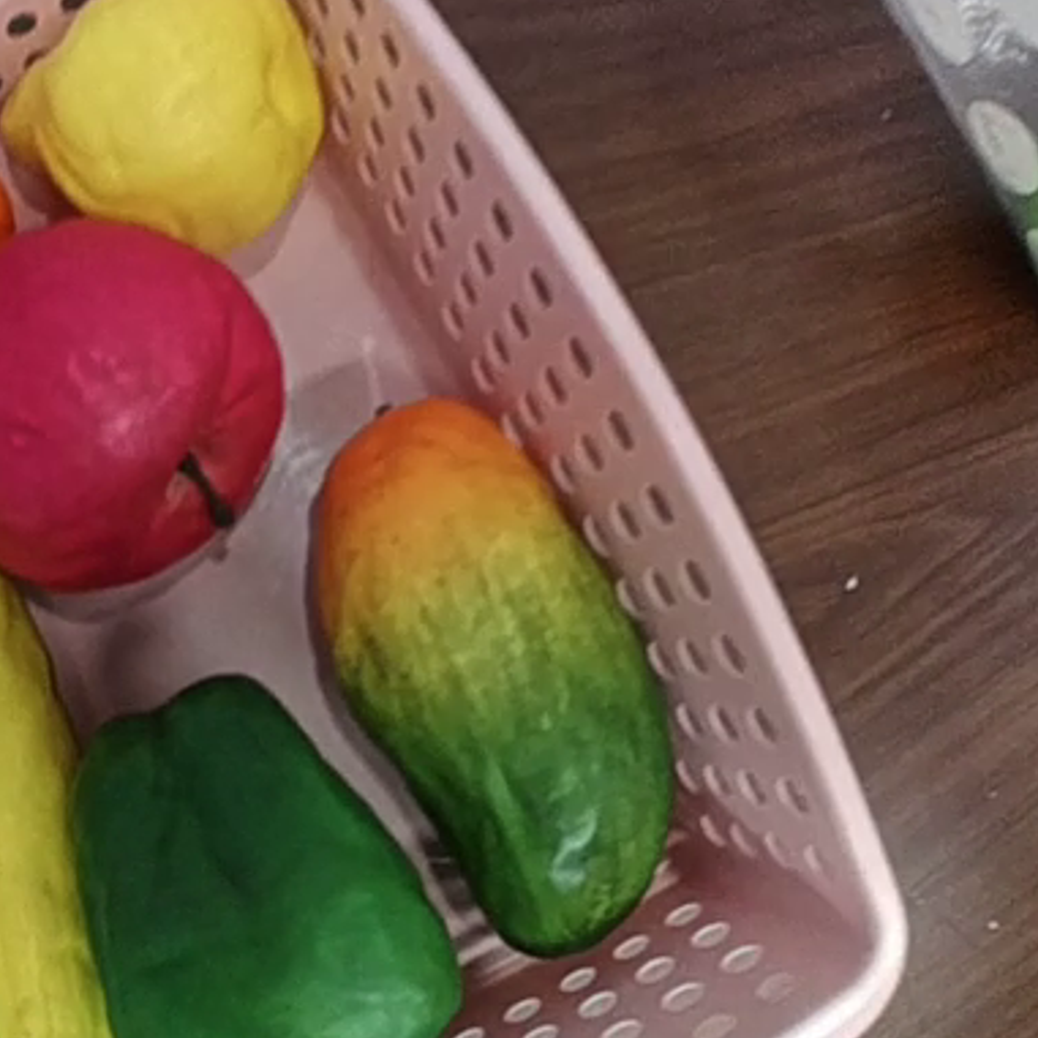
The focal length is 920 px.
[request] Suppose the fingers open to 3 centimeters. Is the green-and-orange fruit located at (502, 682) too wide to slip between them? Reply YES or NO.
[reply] YES
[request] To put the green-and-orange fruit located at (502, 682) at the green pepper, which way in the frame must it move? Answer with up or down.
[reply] down
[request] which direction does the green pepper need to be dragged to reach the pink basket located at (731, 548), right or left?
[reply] right
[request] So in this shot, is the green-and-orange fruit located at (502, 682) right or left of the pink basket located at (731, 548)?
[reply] left
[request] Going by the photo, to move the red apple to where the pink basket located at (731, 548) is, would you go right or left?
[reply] right
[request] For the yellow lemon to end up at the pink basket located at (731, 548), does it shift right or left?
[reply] right
